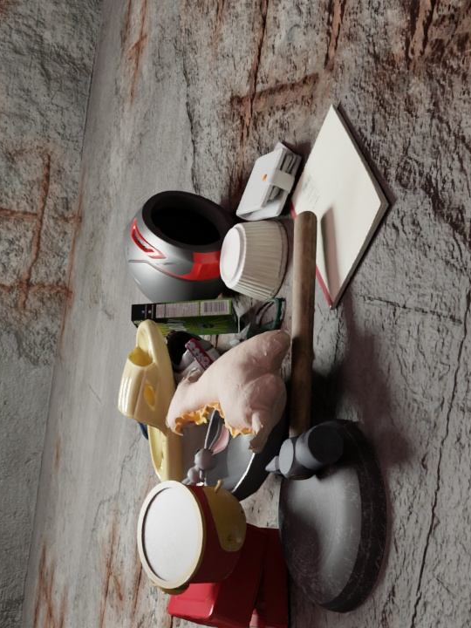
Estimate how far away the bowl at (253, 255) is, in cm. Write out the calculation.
Edge pixels: (254, 221), (255, 299)
True size across the view ≈ 10.9 cm
Size in the image = √((255 - 254)² + (299 - 221)²) = 78 px
Focal length ≈ 800 px
Distance = focal length × true size / size in the image = 800 × 10.9 / 78 = 111.8 cm
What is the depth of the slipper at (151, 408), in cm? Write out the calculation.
Edge pixels: (145, 320), (162, 481)
True size across the view ≈ 23.7 cm
Size in the image = √((162 - 145)² + (481 - 320)²) = 162 px
Distance = focal length × true size / size in the image = 800 × 23.7 / 162 = 117.0 cm
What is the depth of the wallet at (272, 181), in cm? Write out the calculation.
Edge pixels: (281, 142), (251, 221)
True size across the view ≈ 11.5 cm
Size in the image = √((281 - 251)² + (221 - 142)²) = 85 px
Distance = focal length × true size / size in the image = 800 × 11.5 / 85 = 108.2 cm
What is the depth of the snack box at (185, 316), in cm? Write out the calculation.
Edge pixels: (132, 322), (237, 315)
True size across the view ≈ 15.7 cm
Size in the image = √((237 - 132)² + (322 - 315)²) = 105 px
Distance = focal length × true size / size in the image = 800 × 15.7 / 105 = 119.6 cm
